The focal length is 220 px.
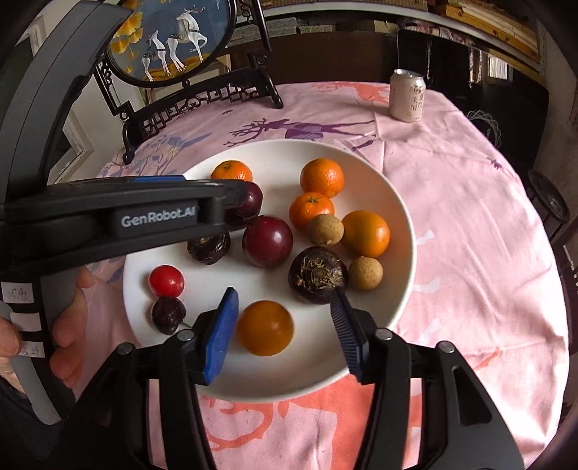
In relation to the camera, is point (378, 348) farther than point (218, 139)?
No

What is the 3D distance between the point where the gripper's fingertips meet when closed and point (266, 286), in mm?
43

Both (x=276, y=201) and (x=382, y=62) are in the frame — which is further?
(x=382, y=62)

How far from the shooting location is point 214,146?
1.058 feet

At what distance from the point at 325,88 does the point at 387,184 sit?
41.9 cm

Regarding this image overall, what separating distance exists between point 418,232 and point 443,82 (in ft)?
9.18

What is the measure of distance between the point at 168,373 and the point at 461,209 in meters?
0.27

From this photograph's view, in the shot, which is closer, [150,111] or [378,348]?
[378,348]

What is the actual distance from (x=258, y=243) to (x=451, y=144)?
31.7cm

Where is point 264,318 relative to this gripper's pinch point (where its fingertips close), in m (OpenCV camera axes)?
(-0.013, 0.008, -0.016)

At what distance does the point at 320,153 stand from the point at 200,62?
380 mm

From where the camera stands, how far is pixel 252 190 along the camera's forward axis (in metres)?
0.20

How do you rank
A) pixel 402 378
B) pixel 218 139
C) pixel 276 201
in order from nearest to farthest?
pixel 402 378, pixel 276 201, pixel 218 139

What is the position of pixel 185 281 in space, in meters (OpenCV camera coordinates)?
(-0.090, 0.040, 0.183)

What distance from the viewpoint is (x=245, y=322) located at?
0.377ft

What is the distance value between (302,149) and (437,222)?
16.3 centimetres

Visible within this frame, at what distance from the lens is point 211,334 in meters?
0.08

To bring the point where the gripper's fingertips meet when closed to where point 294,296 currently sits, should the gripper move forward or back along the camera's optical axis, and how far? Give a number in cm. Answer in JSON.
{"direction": "forward", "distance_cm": 3.2}

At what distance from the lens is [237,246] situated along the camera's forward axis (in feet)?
0.65

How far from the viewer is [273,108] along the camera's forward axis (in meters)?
0.41

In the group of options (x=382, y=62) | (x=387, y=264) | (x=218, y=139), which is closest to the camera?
(x=387, y=264)

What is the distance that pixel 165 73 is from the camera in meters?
0.34

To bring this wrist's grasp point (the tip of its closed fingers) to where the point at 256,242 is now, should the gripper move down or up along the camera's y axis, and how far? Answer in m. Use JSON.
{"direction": "up", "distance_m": 0.032}

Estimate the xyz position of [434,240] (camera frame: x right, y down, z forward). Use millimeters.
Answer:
(135, 4, 170)

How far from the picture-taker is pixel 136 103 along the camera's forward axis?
3.351ft

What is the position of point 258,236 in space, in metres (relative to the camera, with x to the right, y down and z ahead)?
(-0.020, 0.001, 0.159)

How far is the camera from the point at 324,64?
2.639 feet
